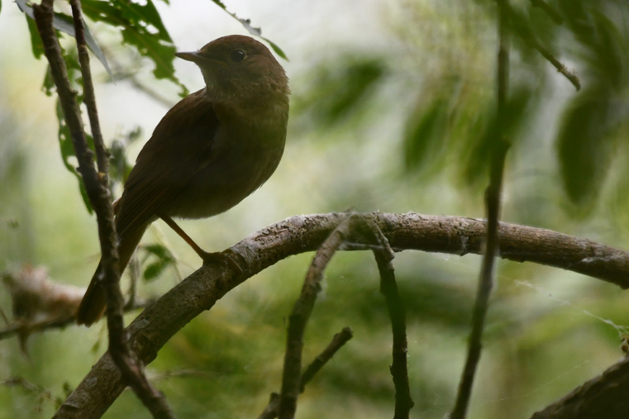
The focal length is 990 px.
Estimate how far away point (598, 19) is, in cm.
38.7
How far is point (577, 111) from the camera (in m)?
0.382
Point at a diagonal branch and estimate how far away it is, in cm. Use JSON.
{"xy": [273, 403], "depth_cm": 53.3}
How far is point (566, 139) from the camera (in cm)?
37.9
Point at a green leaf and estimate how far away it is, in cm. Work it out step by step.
Location: (585, 145)
Endpoints: (578, 204), (593, 88)
Span in pixels = √((593 - 578)² + (204 - 88)²) = 117 px
True span ≈ 4.5 cm
Distance = focal length · true span / span in pixels = 990 · 4.5 / 117 = 38.1 cm
